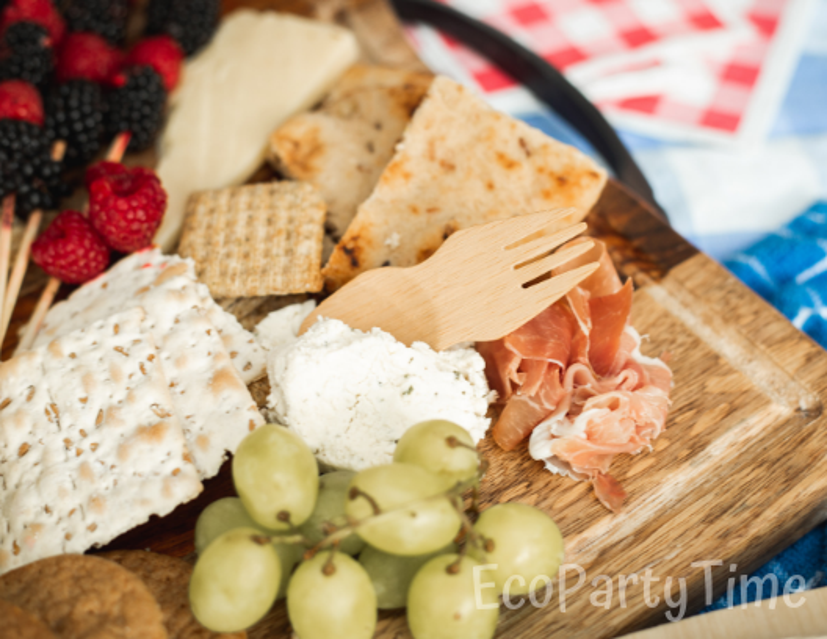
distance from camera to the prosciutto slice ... 11 inches
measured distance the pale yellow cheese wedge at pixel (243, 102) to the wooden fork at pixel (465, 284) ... 5 inches
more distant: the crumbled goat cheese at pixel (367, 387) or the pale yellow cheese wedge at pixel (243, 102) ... the pale yellow cheese wedge
